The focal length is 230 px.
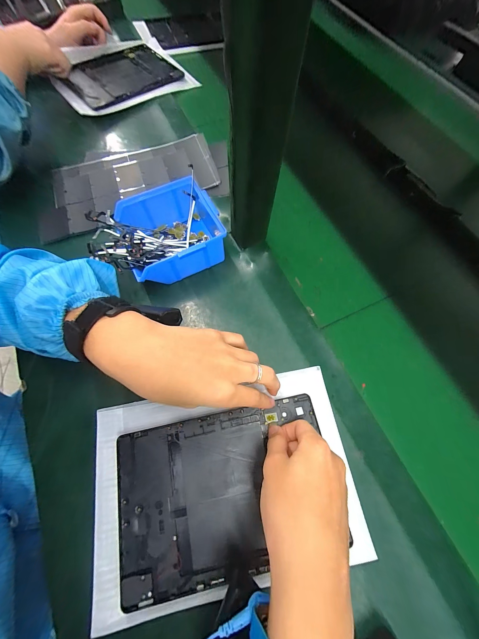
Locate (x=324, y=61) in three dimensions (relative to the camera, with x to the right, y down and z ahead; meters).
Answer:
(0.196, -0.593, 0.538)

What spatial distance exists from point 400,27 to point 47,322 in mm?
1238

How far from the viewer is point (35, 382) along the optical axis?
1.010 feet

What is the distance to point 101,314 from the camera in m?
0.211

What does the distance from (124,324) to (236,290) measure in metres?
0.190

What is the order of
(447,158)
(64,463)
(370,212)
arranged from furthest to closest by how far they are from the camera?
(447,158) > (370,212) > (64,463)

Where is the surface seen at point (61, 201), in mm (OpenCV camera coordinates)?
(-307, -204, 404)

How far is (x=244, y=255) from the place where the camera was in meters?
0.368

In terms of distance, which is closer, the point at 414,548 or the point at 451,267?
the point at 414,548

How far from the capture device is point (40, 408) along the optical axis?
0.302 m

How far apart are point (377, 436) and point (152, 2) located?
1.341 meters

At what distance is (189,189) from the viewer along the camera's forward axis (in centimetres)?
35.9

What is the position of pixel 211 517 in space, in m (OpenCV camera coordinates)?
(-0.030, 0.215, 0.254)

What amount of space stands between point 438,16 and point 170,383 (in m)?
1.259

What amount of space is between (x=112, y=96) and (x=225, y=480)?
2.455 feet

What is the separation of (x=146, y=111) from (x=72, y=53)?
0.188 meters

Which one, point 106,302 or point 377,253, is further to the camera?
point 377,253

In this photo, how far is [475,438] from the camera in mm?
306

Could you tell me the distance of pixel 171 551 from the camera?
24.1 cm

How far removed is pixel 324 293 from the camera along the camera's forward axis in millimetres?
366

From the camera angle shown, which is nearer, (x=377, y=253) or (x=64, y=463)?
(x=64, y=463)

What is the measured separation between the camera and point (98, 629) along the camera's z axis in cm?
21.6

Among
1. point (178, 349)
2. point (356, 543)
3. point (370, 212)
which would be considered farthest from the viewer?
point (370, 212)
